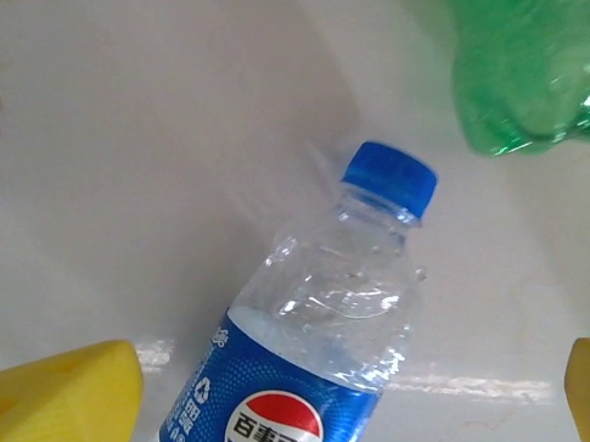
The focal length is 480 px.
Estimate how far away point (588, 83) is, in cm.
12.9
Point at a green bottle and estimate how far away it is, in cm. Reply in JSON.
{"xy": [551, 29], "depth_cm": 13.1}
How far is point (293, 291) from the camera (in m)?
0.13
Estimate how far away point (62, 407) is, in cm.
7.1
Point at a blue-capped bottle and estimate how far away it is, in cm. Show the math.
Position in the image: (308, 370)
Edge pixels: (244, 287), (394, 373)
Apparent size = sqrt((394 - 244)**2 + (373 - 287)**2) = 173 px
Physical size ~ 5.1 cm
Distance from the camera = focal length * physical size / apparent size = 480 * 5.1 / 173 = 14.2 cm
